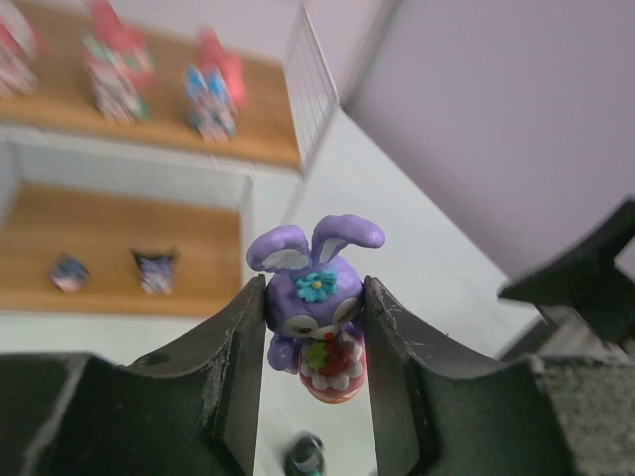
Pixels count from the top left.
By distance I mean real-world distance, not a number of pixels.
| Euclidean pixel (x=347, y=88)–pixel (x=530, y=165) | 49.4 cm |
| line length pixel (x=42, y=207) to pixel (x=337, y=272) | 50.9 cm |
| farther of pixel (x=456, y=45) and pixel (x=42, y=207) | pixel (x=456, y=45) |
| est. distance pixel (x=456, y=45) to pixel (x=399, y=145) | 25.2 cm |
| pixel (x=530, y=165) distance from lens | 74.5 cm |
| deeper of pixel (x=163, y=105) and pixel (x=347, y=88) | pixel (x=347, y=88) |
